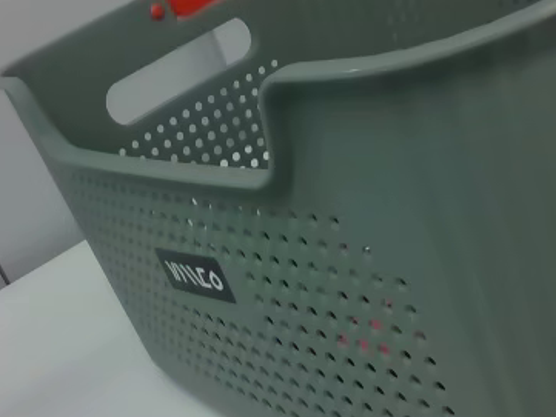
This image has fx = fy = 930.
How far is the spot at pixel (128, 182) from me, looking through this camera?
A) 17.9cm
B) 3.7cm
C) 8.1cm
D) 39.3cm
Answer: D)
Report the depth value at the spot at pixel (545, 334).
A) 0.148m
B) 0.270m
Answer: B)
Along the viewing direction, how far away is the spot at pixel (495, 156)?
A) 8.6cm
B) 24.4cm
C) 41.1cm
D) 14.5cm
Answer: B)
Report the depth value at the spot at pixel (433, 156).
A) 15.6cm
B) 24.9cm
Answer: B)
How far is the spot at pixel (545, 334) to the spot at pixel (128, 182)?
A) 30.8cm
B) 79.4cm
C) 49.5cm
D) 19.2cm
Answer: D)
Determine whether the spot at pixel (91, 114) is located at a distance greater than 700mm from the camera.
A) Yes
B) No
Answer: B)
